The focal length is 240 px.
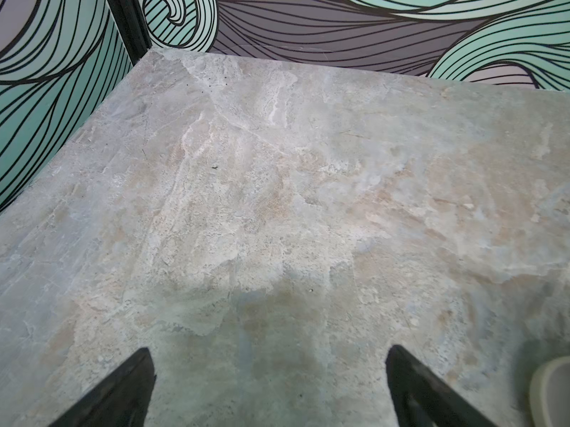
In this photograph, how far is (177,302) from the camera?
0.513 ft

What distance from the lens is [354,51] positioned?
0.37 m

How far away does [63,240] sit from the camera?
0.569 feet

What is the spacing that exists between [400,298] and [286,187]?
0.397 feet

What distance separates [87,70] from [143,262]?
29.2 cm

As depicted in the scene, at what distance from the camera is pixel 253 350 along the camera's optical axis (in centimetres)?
14.5

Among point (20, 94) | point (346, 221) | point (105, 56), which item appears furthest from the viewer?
point (105, 56)

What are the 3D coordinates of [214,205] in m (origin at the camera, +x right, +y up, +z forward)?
(-0.061, 0.006, 0.203)

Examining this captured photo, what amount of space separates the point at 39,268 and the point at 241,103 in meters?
0.24

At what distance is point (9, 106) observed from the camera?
219 mm

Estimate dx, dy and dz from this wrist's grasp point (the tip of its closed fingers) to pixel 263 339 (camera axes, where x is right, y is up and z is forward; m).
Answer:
(-0.007, -0.021, 0.057)

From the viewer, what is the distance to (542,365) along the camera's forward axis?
0.14 meters

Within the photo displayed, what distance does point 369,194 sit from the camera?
0.736ft

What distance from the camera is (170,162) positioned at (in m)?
0.23

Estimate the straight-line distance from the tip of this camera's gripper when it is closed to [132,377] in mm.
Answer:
47

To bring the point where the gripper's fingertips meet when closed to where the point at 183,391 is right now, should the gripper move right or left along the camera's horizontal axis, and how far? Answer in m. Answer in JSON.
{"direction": "left", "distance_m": 0.050}

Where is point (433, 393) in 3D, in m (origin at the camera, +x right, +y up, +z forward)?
(0.042, -0.048, 0.069)

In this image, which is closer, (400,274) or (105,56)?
(400,274)

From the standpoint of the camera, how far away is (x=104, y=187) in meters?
0.20

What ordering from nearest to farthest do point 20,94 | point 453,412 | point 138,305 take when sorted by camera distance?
point 453,412, point 138,305, point 20,94

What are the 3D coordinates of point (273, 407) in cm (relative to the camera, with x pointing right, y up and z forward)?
(-0.7, -10.1, 13.0)

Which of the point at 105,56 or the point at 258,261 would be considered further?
the point at 105,56

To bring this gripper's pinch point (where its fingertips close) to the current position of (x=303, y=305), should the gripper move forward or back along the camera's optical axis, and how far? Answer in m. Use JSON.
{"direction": "forward", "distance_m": 0.071}

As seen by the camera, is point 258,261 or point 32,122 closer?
point 258,261

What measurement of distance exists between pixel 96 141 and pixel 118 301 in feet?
0.56

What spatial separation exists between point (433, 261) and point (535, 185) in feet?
0.49

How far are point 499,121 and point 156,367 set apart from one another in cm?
41.1
